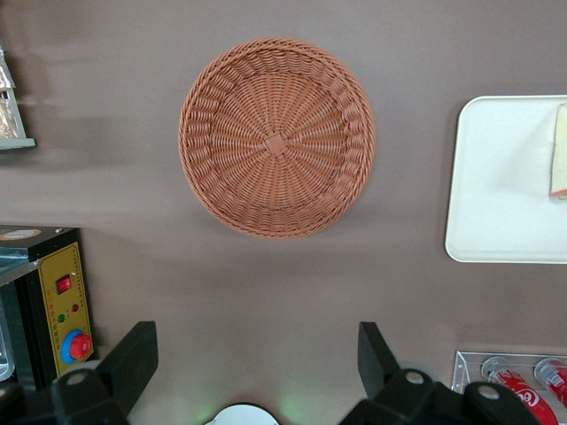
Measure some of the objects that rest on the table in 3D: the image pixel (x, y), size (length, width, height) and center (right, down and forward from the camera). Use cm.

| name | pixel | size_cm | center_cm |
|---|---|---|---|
| round wicker basket | [276, 135] | [28.2, 28.1, 5.9] | [-1.0, -10.5, 53.4] |

